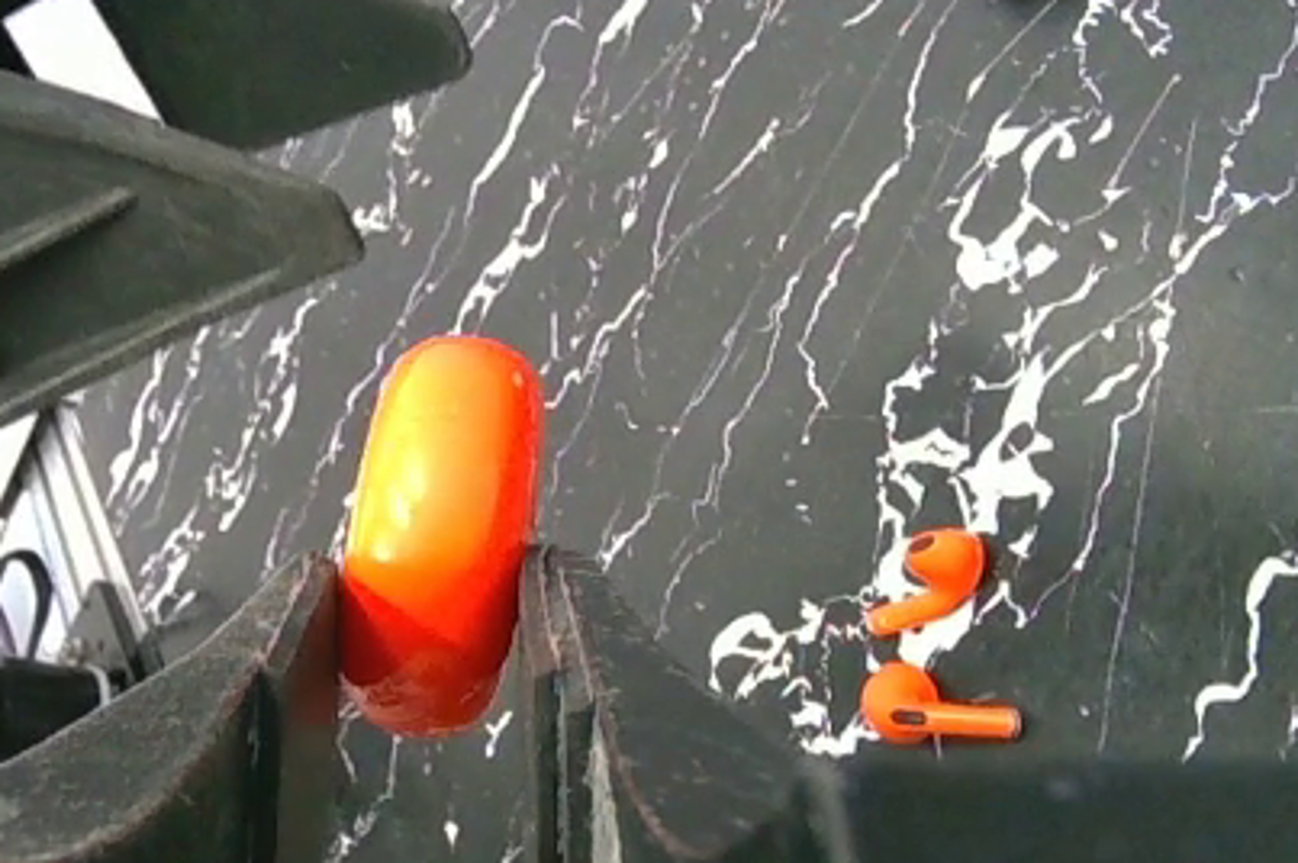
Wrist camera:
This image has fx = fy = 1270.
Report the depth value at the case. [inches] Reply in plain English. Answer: I'd say 5.4 inches.
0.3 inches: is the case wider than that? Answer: yes
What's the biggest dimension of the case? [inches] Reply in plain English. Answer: Roughly 1.8 inches at its longest.
